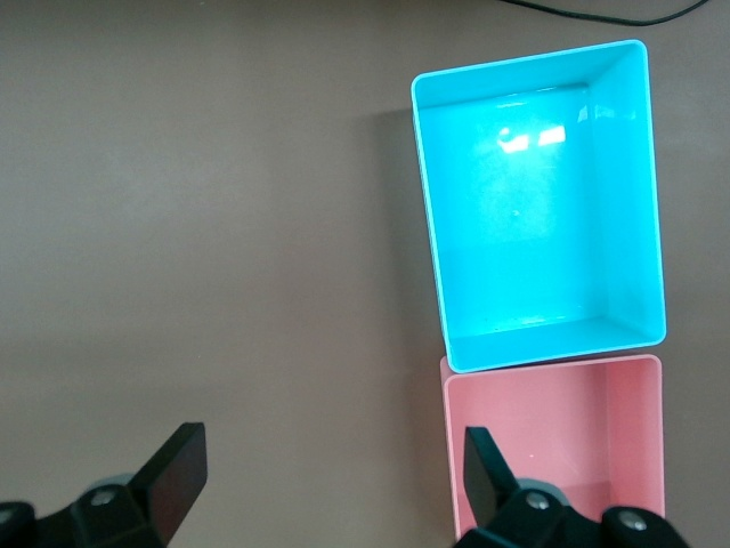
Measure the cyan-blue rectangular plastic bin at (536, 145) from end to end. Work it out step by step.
Physical span ≈ 32.3 cm
Endpoints: (526, 57), (566, 356)
Span in pixels = √((566 - 526)² + (356 - 57)²) = 302 px
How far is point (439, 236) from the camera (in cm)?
57.3
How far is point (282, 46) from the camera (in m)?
0.547
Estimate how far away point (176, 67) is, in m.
0.552
